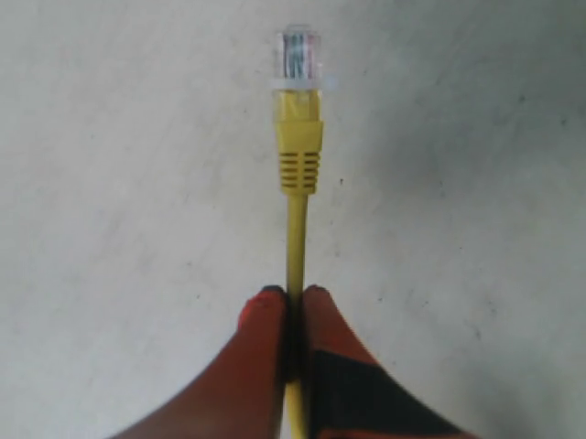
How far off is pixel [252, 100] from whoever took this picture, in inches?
Roughly 7.2 inches
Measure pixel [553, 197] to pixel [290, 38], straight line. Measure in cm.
Roughly 13.4 centimetres
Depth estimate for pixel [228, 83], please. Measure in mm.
Roughly 184 millimetres
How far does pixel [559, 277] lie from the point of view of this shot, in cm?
Roughly 17.6 centimetres
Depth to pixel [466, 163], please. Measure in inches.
Roughly 7.0 inches
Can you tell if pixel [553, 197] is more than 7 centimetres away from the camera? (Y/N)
Y
